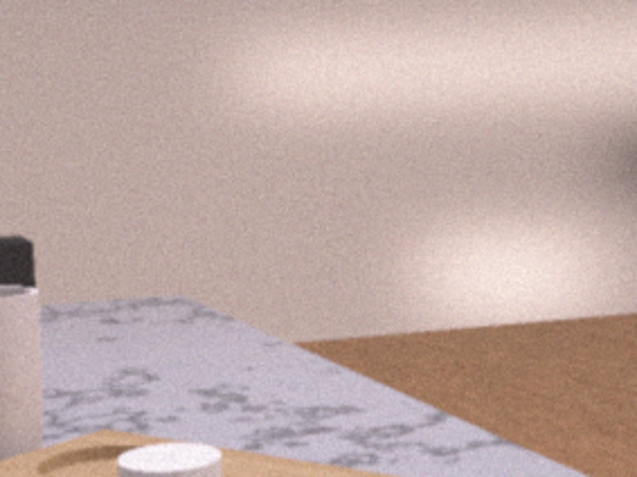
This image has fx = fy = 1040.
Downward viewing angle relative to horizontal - 4 degrees
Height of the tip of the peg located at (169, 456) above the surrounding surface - 35 mm
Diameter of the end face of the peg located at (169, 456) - 27 mm
